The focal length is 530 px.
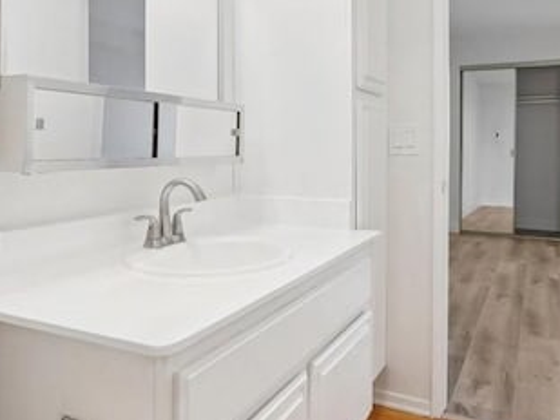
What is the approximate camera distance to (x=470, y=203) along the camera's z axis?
311 inches

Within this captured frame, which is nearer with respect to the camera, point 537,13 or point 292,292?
point 292,292

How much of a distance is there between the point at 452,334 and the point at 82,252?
93.5 inches

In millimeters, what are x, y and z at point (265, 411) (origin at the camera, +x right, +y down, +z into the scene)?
(-37, 419, 1167)

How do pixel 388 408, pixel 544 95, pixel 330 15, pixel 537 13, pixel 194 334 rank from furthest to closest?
pixel 544 95, pixel 537 13, pixel 388 408, pixel 330 15, pixel 194 334

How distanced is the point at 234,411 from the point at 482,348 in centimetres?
220

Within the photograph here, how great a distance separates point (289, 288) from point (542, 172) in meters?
5.92

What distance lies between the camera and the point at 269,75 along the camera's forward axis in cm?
194

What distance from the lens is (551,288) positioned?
13.4 ft

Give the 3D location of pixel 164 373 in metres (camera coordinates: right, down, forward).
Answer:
(-0.18, 0.25, 0.83)

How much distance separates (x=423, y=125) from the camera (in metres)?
2.19

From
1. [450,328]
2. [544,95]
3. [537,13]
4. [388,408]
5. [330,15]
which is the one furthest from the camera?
[544,95]

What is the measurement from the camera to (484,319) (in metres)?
3.37

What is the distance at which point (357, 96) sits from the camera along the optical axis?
1.90m

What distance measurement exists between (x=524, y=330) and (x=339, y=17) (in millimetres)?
2230

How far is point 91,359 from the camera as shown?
0.88m

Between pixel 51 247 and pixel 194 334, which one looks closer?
pixel 194 334

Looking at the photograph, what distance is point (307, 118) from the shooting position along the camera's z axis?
191 cm

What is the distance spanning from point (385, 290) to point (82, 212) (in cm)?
137

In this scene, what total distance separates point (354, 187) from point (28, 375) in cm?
124

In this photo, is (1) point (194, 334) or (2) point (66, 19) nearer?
(1) point (194, 334)

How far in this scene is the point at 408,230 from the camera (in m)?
2.25

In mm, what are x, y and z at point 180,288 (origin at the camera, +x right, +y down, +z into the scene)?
(-213, 162, 1114)
